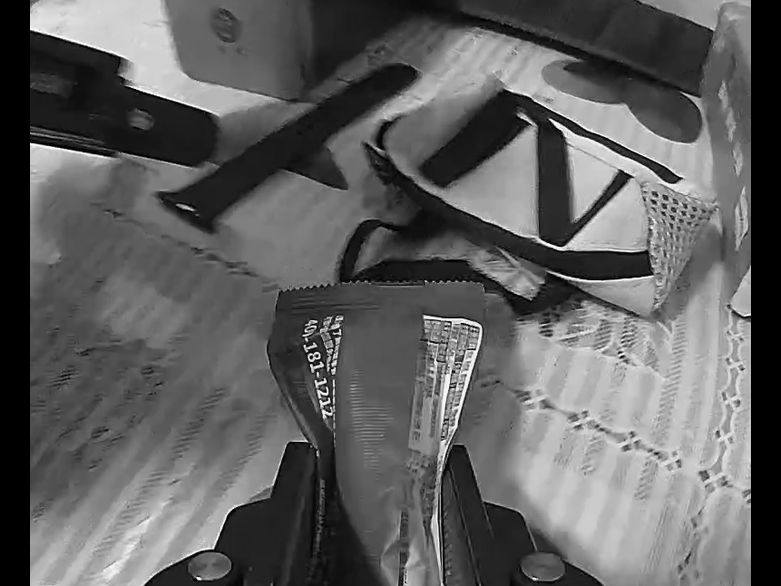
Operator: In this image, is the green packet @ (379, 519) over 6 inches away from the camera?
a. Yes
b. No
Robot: b
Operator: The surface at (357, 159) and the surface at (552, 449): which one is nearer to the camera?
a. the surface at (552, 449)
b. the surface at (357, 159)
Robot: a
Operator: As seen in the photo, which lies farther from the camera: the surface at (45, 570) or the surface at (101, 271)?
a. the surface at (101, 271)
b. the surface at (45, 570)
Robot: a
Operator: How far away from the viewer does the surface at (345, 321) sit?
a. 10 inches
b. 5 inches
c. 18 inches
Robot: b
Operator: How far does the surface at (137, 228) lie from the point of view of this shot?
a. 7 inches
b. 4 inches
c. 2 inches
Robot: a
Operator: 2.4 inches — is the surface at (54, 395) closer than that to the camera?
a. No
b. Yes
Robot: a
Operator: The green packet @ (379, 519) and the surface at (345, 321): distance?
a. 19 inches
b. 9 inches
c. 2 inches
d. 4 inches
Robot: c
